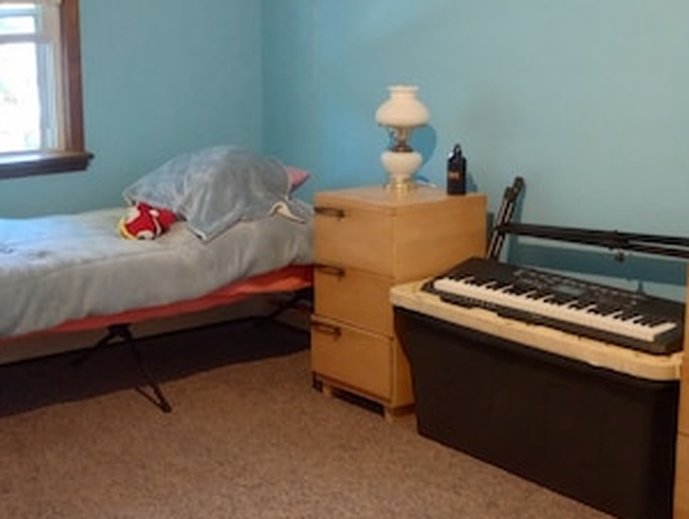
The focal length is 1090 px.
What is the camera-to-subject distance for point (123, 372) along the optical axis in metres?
4.44

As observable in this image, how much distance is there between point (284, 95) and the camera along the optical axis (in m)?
5.12

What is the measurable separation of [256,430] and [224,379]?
581 millimetres

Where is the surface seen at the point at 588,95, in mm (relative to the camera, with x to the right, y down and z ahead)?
(843, -570, 3866)

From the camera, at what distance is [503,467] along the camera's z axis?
3554mm

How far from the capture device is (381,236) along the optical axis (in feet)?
12.7

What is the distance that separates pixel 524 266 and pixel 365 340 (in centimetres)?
63

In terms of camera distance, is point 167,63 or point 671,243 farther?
point 167,63

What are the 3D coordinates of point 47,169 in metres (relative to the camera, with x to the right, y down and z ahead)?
(-1.28, -0.39, 4.60)

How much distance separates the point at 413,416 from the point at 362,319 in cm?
40

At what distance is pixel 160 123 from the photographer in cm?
493

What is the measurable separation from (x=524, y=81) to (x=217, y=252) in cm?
129

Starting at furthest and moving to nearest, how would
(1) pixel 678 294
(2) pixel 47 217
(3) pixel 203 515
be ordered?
(2) pixel 47 217 > (1) pixel 678 294 > (3) pixel 203 515

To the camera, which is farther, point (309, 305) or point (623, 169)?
point (309, 305)

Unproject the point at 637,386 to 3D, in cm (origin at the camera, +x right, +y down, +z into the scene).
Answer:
(81, 35, 311)

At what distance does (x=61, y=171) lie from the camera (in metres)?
4.65

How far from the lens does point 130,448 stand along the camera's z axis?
12.0 feet

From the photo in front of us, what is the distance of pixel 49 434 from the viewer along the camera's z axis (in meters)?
3.75

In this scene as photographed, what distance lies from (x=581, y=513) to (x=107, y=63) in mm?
2772

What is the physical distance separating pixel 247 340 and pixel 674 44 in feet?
7.42

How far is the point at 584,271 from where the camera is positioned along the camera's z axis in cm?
399

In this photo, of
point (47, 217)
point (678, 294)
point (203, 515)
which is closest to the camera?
point (203, 515)

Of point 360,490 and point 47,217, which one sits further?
point 47,217
